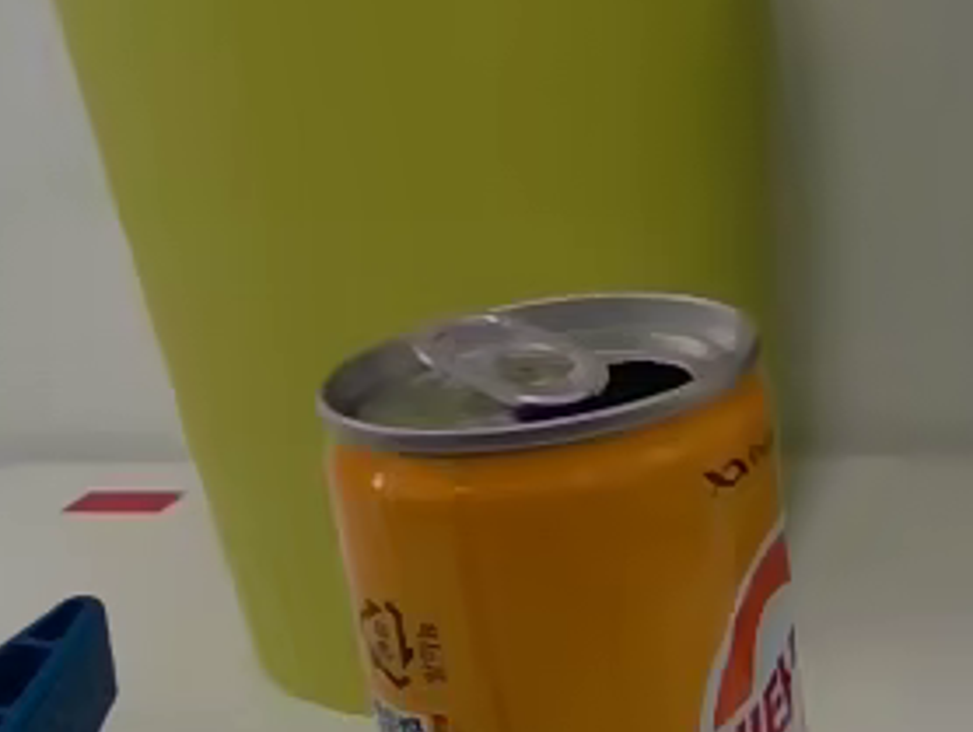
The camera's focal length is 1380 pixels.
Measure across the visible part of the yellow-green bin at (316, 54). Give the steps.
Real span ≈ 16.5 cm
Edge pixels: (139, 270), (768, 77)
Span in the image = √((768 - 139)² + (270 - 77)²) = 658 px
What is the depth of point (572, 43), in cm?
29.7
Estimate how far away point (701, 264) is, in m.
0.336
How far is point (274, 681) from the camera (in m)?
0.370
